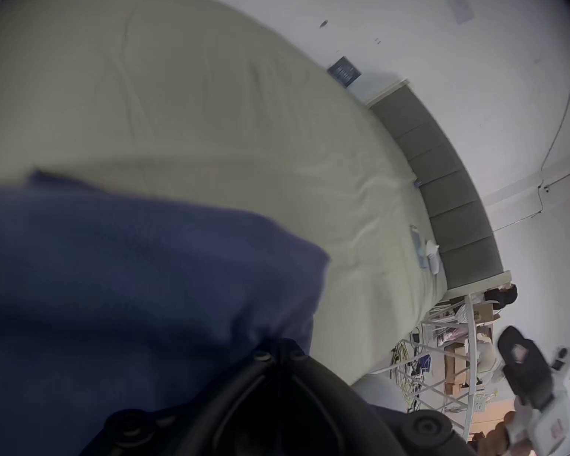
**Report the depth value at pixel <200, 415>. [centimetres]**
Roughly 4.3 cm.

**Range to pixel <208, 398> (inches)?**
It's 2.1 in away.

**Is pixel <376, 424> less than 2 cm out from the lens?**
no

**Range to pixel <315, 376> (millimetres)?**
Estimated at 66 mm.

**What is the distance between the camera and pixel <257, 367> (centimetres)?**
The depth is 7.6 cm.

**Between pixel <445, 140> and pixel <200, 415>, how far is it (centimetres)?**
Roughly 116.5 cm.

